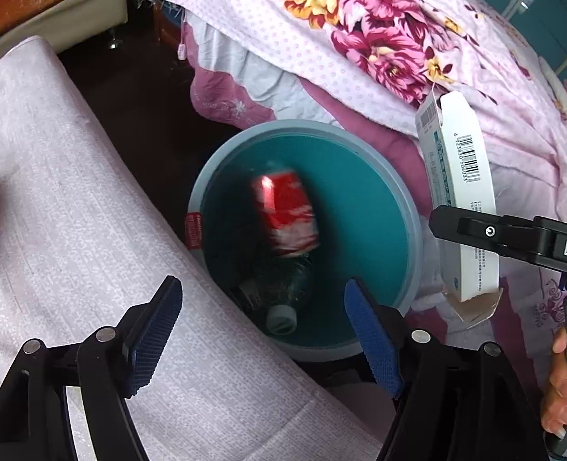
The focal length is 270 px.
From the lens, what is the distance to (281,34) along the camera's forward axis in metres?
0.297

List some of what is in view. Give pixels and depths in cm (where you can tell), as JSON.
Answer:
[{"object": "box", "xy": [458, 189], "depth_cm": 13.0}, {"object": "red cola can", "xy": [284, 215], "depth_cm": 30.7}, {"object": "teal trash bin", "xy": [411, 207], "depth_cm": 27.9}, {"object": "clear plastic bottle", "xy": [278, 291]}, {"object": "sofa", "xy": [41, 6]}, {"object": "floral quilt", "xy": [358, 20], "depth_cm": 23.3}]

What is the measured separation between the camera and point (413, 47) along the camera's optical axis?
0.726ft

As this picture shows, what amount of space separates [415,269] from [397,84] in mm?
197

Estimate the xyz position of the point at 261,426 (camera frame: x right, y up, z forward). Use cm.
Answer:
(-1.0, -11.4, 12.9)

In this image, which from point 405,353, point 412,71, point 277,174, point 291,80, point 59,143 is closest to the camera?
point 405,353

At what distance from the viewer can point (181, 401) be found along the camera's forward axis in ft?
0.405

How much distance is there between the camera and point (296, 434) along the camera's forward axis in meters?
0.132

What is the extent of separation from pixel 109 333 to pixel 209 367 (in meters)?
0.080

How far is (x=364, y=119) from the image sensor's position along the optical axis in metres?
0.315

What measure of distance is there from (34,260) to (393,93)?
0.345 metres

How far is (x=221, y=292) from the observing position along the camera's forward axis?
0.520ft

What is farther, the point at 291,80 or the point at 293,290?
the point at 291,80

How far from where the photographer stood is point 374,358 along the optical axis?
0.085 m

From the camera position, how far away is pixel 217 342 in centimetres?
14.0

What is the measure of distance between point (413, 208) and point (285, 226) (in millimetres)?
146

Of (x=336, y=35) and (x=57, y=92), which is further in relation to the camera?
(x=336, y=35)

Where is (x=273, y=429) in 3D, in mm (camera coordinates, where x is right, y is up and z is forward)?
(-3, -117, 130)
